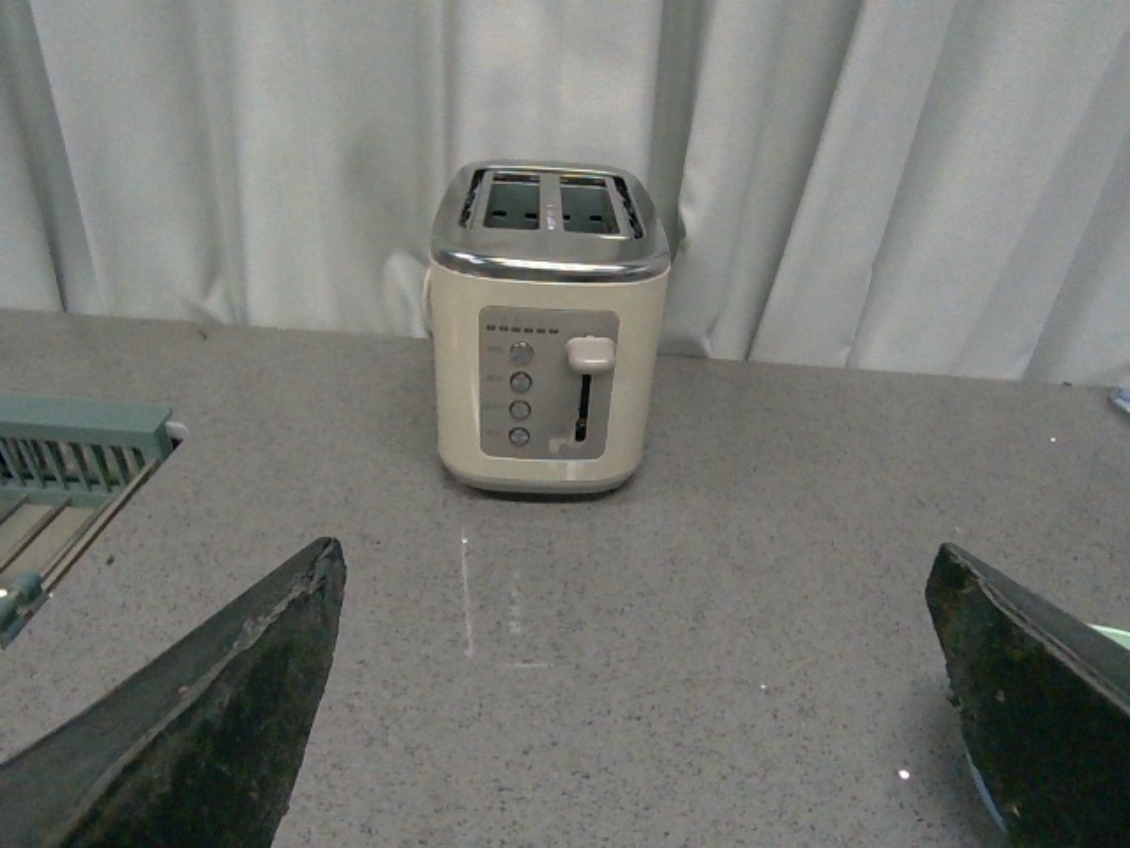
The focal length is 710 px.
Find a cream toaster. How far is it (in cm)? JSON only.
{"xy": [519, 419], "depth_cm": 46.0}
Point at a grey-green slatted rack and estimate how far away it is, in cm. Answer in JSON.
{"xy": [76, 454], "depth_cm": 58.1}
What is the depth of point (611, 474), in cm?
49.6
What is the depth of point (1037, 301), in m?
0.681
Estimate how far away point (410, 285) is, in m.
0.706
